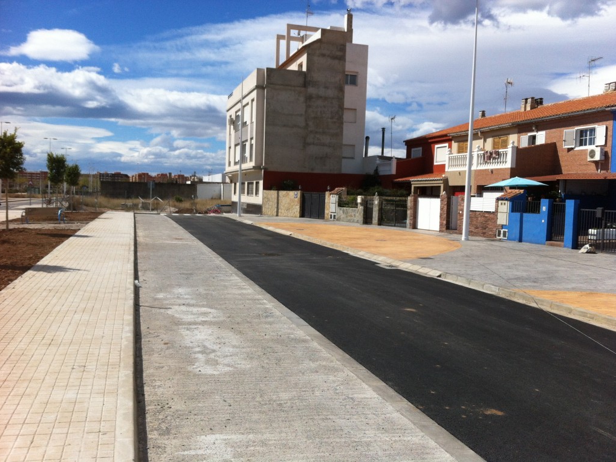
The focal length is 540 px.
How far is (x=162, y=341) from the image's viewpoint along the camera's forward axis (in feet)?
22.0

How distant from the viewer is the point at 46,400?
175 inches

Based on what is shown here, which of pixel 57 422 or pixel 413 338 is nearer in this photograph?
pixel 57 422

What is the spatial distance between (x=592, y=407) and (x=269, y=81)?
4333 cm

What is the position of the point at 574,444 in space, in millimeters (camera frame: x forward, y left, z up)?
(4345, -2152, -1724)

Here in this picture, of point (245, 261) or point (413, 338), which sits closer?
point (413, 338)

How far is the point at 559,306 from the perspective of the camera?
32.3 ft

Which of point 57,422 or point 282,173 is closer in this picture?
point 57,422

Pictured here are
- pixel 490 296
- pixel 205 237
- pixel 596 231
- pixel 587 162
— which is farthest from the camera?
pixel 587 162

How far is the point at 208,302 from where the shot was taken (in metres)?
9.07

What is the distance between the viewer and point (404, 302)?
9.92m

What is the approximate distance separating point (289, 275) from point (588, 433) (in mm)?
8675

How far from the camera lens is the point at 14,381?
15.8ft

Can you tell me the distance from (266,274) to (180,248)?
219 inches

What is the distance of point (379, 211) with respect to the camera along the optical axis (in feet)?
104

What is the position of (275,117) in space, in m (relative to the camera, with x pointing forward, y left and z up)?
(46.25, 2.80, 9.74)

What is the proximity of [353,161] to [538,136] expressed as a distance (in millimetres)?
21242

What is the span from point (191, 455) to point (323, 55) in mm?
45458

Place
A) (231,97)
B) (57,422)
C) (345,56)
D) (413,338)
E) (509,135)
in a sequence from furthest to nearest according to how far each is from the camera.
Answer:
(231,97) → (345,56) → (509,135) → (413,338) → (57,422)

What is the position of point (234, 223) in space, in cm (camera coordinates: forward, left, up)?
(3381, 463, 48)

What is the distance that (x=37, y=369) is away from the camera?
5186 mm

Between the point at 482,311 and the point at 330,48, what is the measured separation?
40592mm

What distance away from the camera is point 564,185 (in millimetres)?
26960
